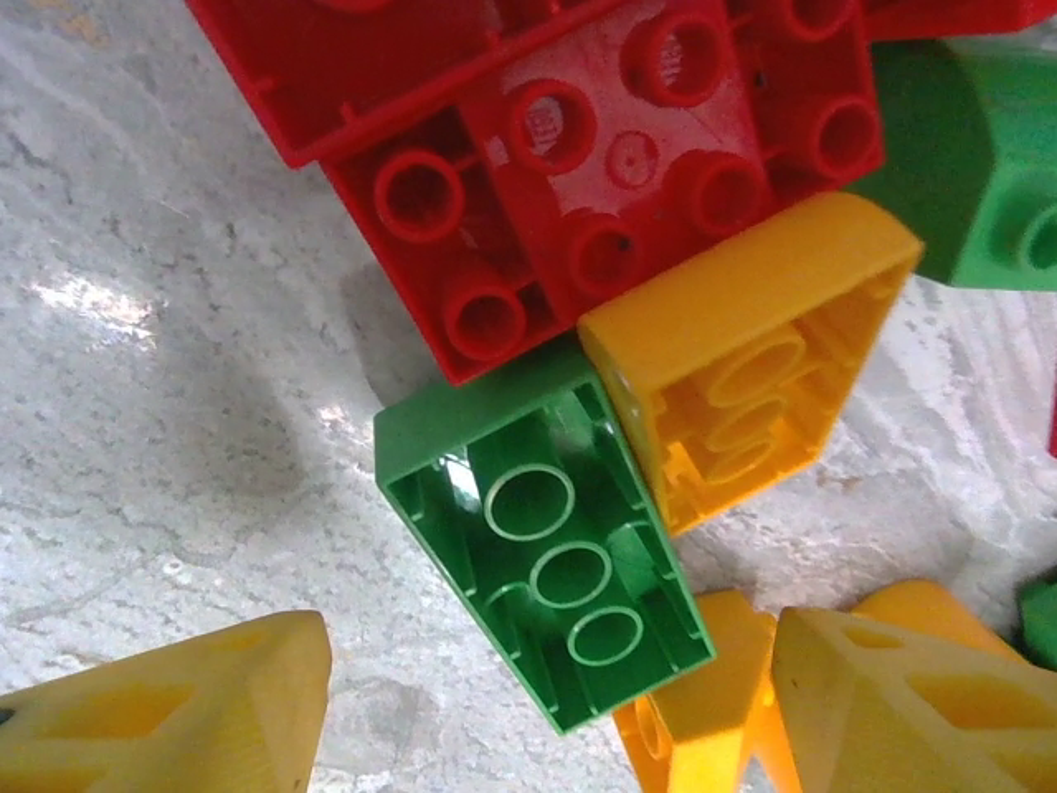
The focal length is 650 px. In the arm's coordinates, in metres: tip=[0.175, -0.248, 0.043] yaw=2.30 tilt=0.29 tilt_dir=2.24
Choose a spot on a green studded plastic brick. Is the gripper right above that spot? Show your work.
Green studded plastic brick: pixel (507, 471)
Spot straight below the gripper: (525, 589)
Offset right in the image ~ -0.003 m
Offset up in the image ~ 0.024 m
Image right, in the arm's axes = (cos(yaw), sin(yaw)) = (cos(2.30), sin(2.30)) = (-0.666, 0.746)
Image up, in the arm's axes = (-sin(yaw), cos(yaw)) = (-0.746, -0.666)
Move = offset right * image right + offset up * image up = -0.003 * (-0.666, 0.746) + 0.024 * (-0.746, -0.666) = (-0.016, -0.018) m
Target = tip + move = (0.175, -0.248) + (-0.016, -0.018) = (0.159, -0.266) m
Length of the move = sqrt((-0.016)**2 + (-0.018)**2) = 0.024 m
Lined up (within 0.02 m)? 0.024 >= 0.02, so no
